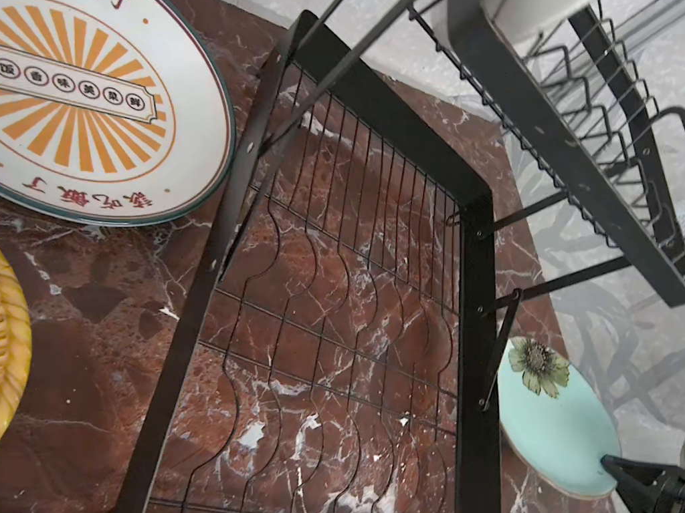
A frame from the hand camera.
Input: Depth to the surface at (308, 198), please.
Output: 44.2 cm.
Input: How much distance separates the camera from the surface at (542, 382)?
Output: 54.0 cm.
Input: Which object has the greater depth, the surface at (73, 422) or the surface at (364, 99)?
Output: The surface at (364, 99).
Input: How much is the distance from the surface at (308, 198) to the surface at (167, 35)?
Output: 15.9 cm.
